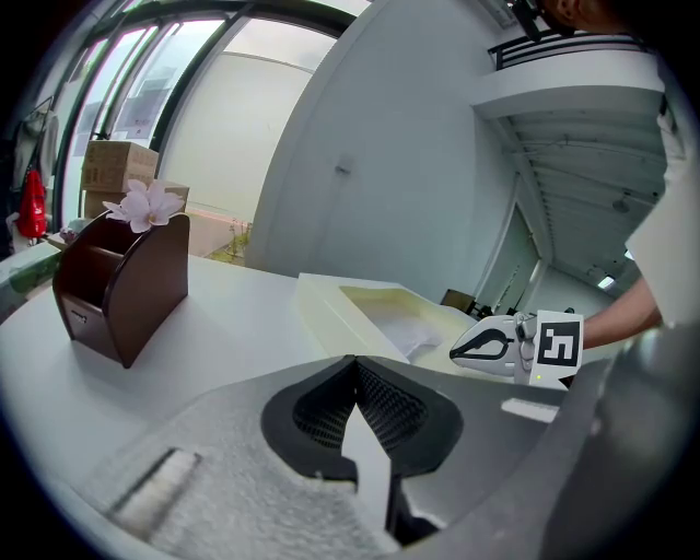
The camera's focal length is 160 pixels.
Can you measure the spot at pixel (290, 307) to the spot at pixel (298, 132)? (in inches)

~34.7 inches

From this vantage point, how far off is the spot at pixel (310, 382)? (in inches)

~2.6 inches

Determine whether the spot at pixel (290, 340) or the spot at pixel (290, 307) is closer to the camera.

the spot at pixel (290, 340)

How far is the spot at pixel (383, 278) from me, looking through this camera? (in inches)

~46.2 inches

Along the viewing direction, how far away is the spot at pixel (306, 294)? (in inches)

~10.5 inches

